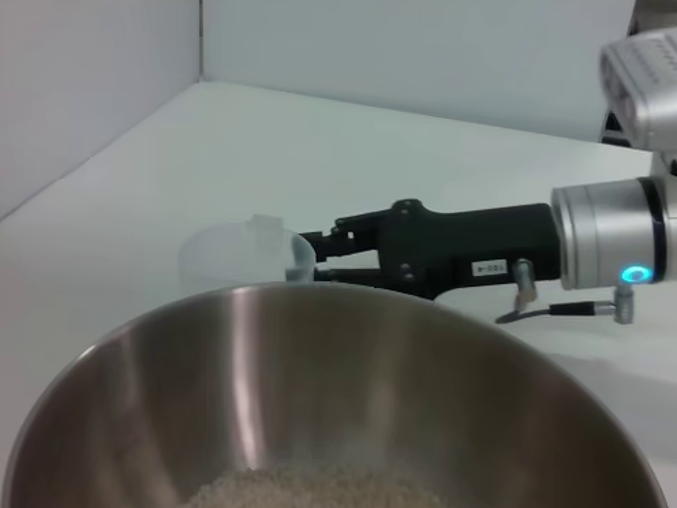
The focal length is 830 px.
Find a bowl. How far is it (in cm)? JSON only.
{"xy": [257, 377], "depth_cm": 38.7}
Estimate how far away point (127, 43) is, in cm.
69.7
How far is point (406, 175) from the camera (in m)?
0.682
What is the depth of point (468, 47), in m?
0.754
